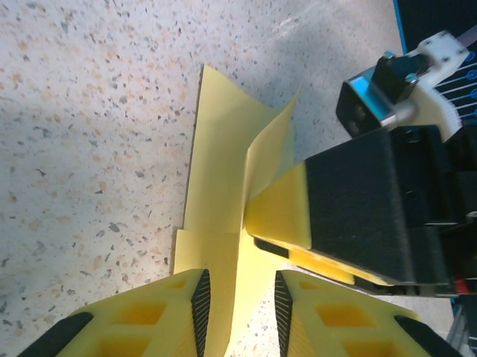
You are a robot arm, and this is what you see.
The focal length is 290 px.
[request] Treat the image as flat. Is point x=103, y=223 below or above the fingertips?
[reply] above
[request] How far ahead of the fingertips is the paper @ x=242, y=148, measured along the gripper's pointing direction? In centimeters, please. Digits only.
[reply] 10.7
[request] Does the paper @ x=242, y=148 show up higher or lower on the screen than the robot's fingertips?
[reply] higher
